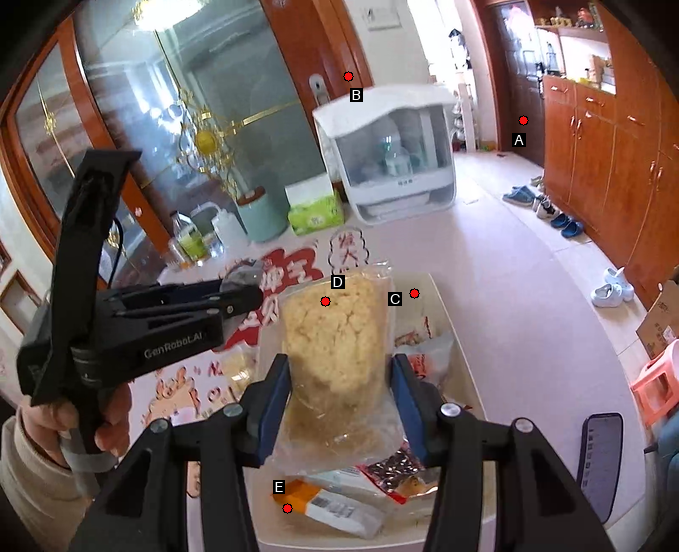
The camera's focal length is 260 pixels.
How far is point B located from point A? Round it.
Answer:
273 cm.
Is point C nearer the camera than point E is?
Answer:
No.
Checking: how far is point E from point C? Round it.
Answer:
34 cm.
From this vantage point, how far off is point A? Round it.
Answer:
181 cm.
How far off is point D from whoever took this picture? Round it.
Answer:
11 cm.
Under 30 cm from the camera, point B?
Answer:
No.
